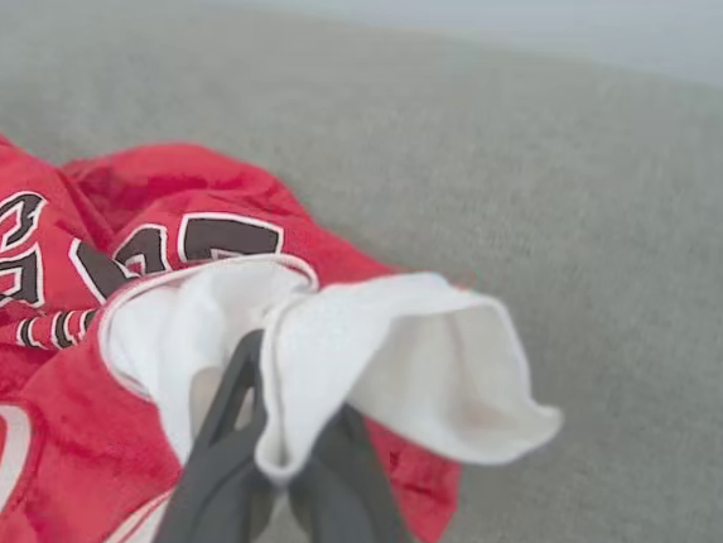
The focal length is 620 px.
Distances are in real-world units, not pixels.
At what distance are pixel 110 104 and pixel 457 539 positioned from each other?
0.339m

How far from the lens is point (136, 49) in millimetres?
437

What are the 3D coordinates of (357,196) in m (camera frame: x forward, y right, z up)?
(0.351, -0.003, 0.042)

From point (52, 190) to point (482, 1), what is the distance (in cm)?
38.6

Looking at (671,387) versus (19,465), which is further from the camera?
(671,387)

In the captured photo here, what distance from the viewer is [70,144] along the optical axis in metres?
0.396

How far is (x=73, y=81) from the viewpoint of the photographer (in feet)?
1.405

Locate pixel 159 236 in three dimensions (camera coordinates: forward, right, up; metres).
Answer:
(0.267, -0.088, 0.015)

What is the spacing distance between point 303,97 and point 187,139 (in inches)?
3.09

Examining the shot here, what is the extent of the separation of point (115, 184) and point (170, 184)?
0.106 ft

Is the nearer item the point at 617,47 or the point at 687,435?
the point at 687,435

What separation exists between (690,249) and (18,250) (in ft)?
1.011

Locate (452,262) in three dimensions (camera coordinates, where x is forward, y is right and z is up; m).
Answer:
(0.326, 0.044, 0.005)

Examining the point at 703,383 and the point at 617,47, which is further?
the point at 617,47

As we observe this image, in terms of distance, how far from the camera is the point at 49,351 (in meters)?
0.254

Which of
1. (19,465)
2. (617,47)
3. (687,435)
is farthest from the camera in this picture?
(617,47)

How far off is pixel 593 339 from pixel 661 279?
0.046 m

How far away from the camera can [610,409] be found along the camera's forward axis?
290 millimetres

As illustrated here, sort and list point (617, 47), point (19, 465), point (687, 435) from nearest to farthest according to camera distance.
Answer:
1. point (19, 465)
2. point (687, 435)
3. point (617, 47)

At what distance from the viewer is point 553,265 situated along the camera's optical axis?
0.322 meters

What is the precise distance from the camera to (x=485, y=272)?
322 millimetres

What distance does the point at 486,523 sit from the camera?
27.5 centimetres

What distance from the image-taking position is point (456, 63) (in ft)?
1.303
